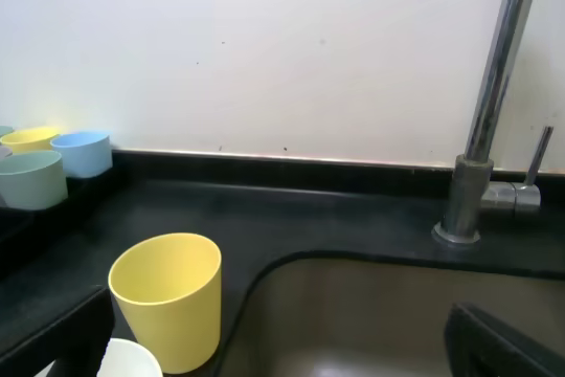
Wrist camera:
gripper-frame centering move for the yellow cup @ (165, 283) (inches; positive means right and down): -3.7, 4.7
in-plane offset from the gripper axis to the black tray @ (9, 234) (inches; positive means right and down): -11.0, 5.1
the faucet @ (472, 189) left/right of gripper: right
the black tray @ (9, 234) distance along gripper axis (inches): 8.2
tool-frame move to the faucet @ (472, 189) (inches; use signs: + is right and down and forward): 7.6, 3.5, 9.4
